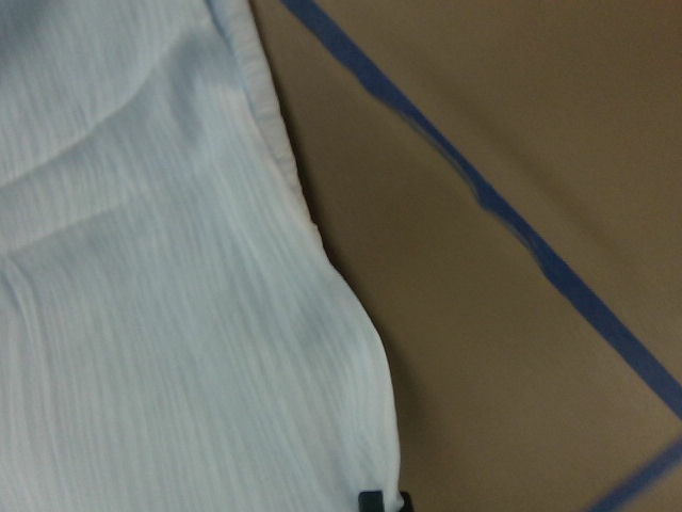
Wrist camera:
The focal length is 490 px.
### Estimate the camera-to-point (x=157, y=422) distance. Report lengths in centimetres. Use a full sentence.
The z-distance from the camera to point (x=157, y=422) is 22.4 centimetres.

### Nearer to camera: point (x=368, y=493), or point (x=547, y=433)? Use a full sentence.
Looking at point (x=368, y=493) and point (x=547, y=433), the camera sits closer to point (x=368, y=493).

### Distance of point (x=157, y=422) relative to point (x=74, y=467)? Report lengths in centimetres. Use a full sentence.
The straight-line distance between point (x=74, y=467) and point (x=157, y=422) is 4.6 centimetres.

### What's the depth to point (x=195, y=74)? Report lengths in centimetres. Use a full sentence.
Measured from the camera, point (x=195, y=74) is 20.5 centimetres away.

